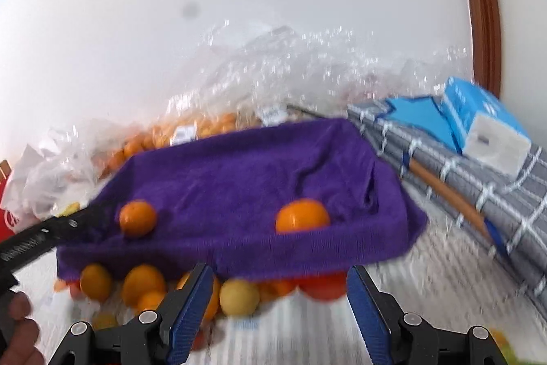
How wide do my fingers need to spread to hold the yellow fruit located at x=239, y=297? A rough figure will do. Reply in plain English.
The span of the yellow fruit located at x=239, y=297 from edge to edge is 1 in.
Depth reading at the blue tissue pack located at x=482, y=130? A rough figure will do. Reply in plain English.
Along the camera's viewing axis, the blue tissue pack located at x=482, y=130 is 7 in out.
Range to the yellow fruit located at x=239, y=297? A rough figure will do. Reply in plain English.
The camera is separated from the yellow fruit located at x=239, y=297 by 6 in.
